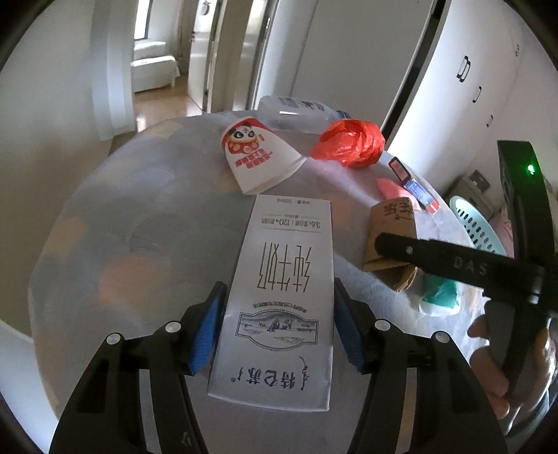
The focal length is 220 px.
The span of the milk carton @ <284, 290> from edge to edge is 5.1 cm.
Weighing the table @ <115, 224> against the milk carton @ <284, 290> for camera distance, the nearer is the milk carton.
